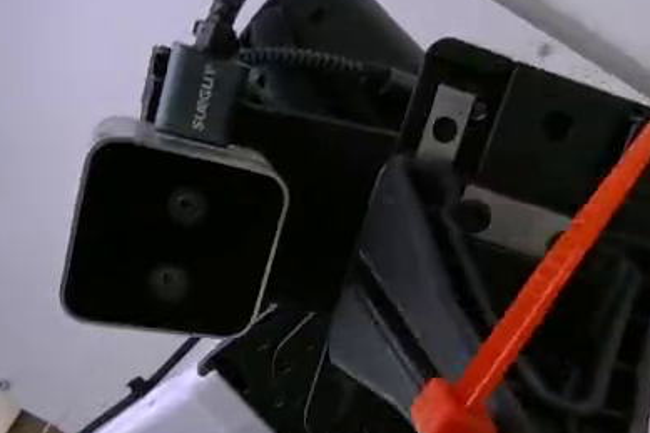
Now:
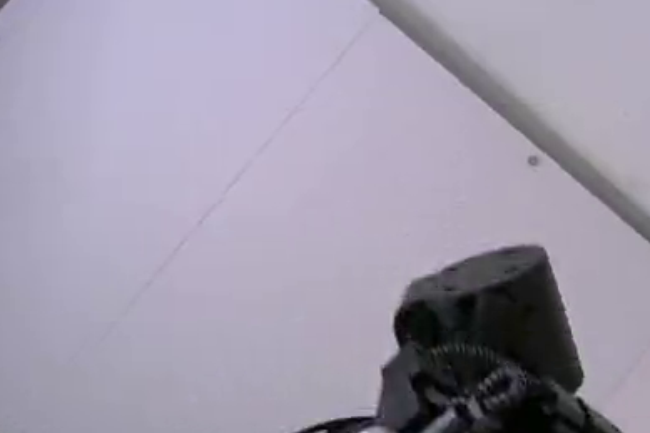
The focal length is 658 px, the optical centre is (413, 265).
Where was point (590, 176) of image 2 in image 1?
[610, 57]
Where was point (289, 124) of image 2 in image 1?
hidden
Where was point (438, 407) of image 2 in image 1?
moved
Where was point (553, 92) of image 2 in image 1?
out of view
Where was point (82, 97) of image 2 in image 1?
[55, 60]
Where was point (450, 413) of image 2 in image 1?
moved
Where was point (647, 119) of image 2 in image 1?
out of view
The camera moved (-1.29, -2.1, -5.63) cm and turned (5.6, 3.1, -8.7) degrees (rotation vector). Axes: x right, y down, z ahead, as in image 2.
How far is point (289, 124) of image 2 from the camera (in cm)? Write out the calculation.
Match in image 1: hidden, so can't triangulate
Estimated depth ≈ 90.6 cm
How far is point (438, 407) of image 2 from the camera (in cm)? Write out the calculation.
Match in image 1: it moved, so can't triangulate
Estimated depth ≈ 19.2 cm
